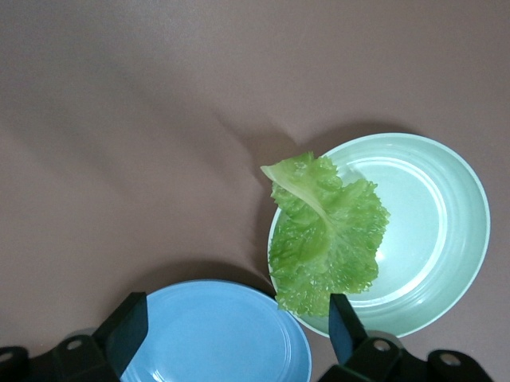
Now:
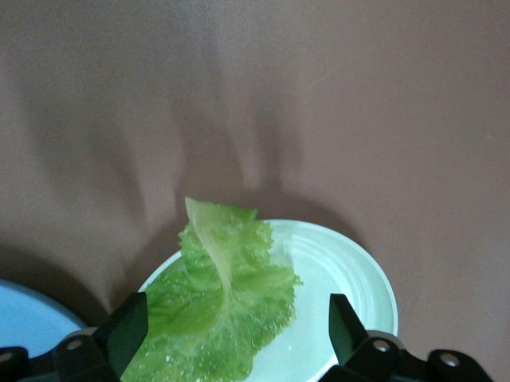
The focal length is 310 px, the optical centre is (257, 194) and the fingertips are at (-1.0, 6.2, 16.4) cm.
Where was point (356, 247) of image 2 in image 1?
[402, 135]
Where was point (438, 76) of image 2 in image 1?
out of view
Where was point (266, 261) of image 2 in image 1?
[340, 182]
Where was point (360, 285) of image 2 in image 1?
[427, 163]
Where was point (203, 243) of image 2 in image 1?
[288, 190]
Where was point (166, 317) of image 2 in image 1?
[294, 255]
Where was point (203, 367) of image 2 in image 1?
[342, 282]
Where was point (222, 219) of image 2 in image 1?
[290, 168]
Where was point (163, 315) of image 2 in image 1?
[292, 255]
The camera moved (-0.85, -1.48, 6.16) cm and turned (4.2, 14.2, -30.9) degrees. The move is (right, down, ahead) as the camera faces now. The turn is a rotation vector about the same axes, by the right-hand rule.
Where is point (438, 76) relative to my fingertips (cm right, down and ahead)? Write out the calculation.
Match in image 1: out of view, so can't triangulate
Estimated depth ≈ 21.6 cm
Right of the camera ≈ 12.8 cm
Down from the camera ≈ -8.4 cm
Offset = (right, down, depth) - fingertips = (12.8, -8.4, 21.6) - (-1.0, 6.2, 16.4) = (13.8, -14.6, 5.2) cm
Between the fingers? no
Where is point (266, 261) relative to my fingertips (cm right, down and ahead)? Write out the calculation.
Match in image 1: (340, 182)
Lens distortion: small
Corrected for the turn = (340, 182) rotated by (-4.2, -14.2, 30.9) degrees = (254, 227)
Shift in y = 227 - 261 = -34 px
Pixels from centre = 227 - 194 = 33 px
Depth = (focal length · move down - pixels from centre · move ahead) / shift = (310 · (-1.48) - 33 · 6.16) / (-34) = (-458.8 - 203.28) / (-34) = -662.08 / (-34) = 19.5 cm
Right of the camera = (x - centre x) · depth / focal length = (266 - 257) · 19.5 / 310 = 0.6 cm
Down from the camera = (y - centre y) · depth / focal length = (261 - 194) · 19.5 / 310 = 4.2 cm
Offset = (right, down, depth) - fingertips = (0.6, 4.2, 19.5) - (-1.0, 6.2, 16.4) = (1.6, -2.0, 3.1) cm
Between the fingers? no
